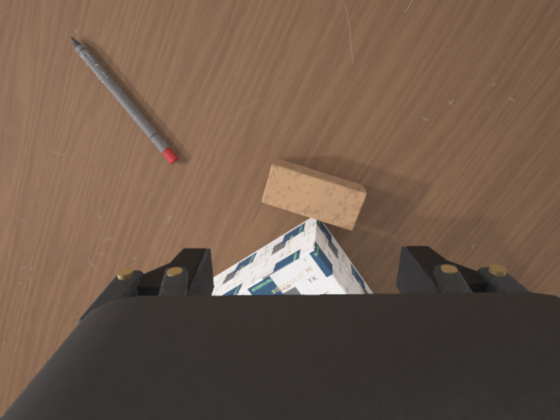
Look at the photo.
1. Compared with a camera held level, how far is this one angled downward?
about 70°
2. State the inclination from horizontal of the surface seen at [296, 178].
about 0°
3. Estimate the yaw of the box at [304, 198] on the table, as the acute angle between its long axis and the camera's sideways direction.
about 16°
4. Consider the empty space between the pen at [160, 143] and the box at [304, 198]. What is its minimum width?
about 3.2 in
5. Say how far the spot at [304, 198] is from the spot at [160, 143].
about 5.1 in
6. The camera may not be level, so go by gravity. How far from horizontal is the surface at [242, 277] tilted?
about 90°
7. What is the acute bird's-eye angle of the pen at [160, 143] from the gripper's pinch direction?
about 52°
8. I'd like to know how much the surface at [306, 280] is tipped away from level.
about 0°
